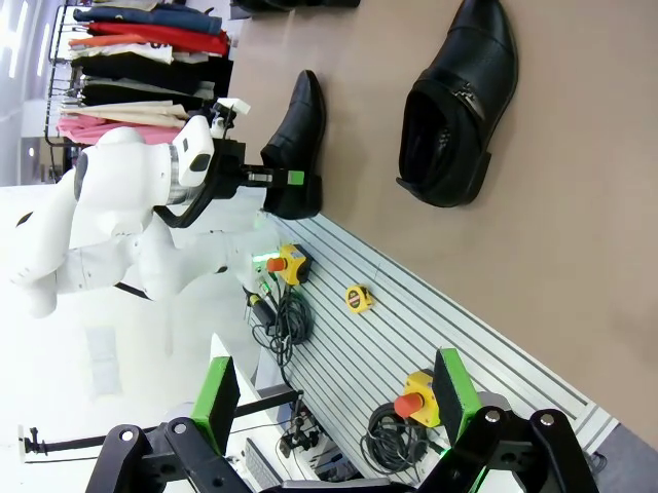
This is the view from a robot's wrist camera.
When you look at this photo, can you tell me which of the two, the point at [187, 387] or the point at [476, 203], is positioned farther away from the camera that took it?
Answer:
Comparing the point at [187, 387] with the point at [476, 203], the object at greater depth is the point at [187, 387].
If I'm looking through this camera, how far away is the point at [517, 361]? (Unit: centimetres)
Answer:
The camera depth at the point at [517, 361] is 51.4 centimeters.
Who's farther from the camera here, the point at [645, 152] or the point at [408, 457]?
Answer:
When the point at [645, 152] and the point at [408, 457] are compared by camera distance, the farther is the point at [408, 457].
